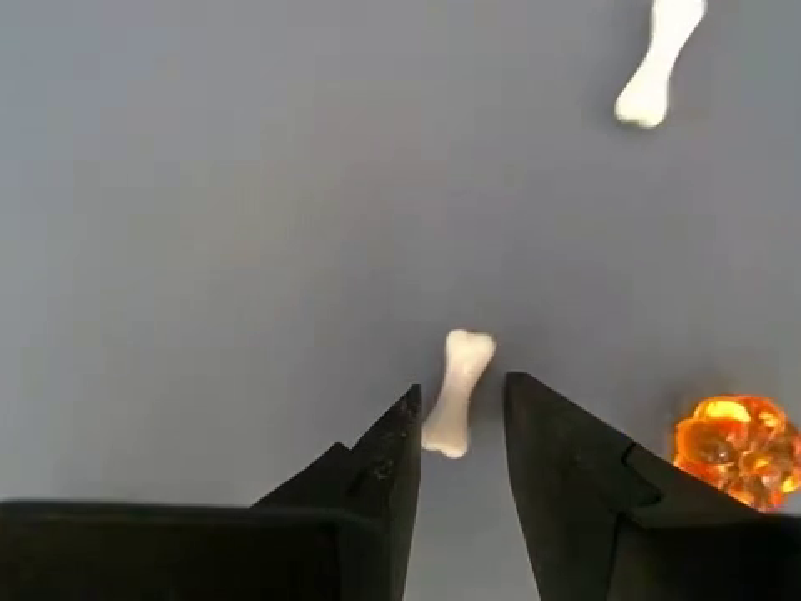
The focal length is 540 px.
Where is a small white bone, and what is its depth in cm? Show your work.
Location: (469, 344)
Opposite edges: (441, 451), (473, 332)
Apparent size = sqrt((473 - 441)**2 + (451 - 332)**2) = 123 px
Real size ~ 2.5 cm
Depth = focal length * real size / apparent size = 540 * 2.5 / 123 = 11.0 cm
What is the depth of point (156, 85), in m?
0.104
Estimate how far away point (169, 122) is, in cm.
10.4
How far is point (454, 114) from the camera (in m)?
0.104
